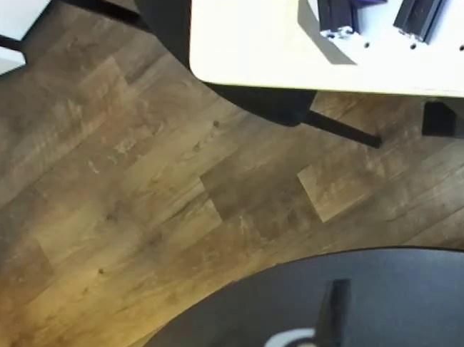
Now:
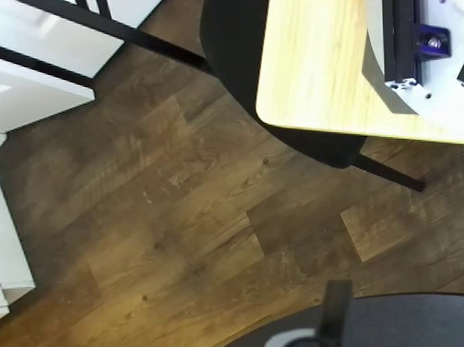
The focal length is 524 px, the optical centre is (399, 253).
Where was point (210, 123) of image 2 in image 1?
[154, 85]
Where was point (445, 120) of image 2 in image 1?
[385, 70]
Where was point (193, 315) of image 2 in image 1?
[154, 285]
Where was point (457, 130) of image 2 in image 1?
[399, 80]
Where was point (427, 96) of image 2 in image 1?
[366, 45]
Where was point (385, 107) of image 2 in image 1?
[324, 59]
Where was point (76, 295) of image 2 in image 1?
[27, 273]
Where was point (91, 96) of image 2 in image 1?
[21, 60]
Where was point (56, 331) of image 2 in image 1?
[10, 311]
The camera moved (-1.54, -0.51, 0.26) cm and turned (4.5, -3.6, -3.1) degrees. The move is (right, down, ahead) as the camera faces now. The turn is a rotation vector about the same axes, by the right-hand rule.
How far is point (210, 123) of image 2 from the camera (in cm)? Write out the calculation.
Match in image 1: (154, 85)
Lens distortion: small
Corrected for the turn = (154, 85) rotated by (-4.5, 3.6, 3.1) degrees = (206, 122)
Parallax in x = 206 - 210 = -4 px, too small to triangulate
Depth: about 160.1 cm
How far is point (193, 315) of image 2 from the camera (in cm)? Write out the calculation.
Match in image 1: (154, 285)
Lens distortion: small
Corrected for the turn = (154, 285) rotated by (-4.5, 3.6, 3.1) degrees = (189, 313)
Parallax in x = 189 - 193 = -4 px, too small to triangulate
Depth: about 162.8 cm
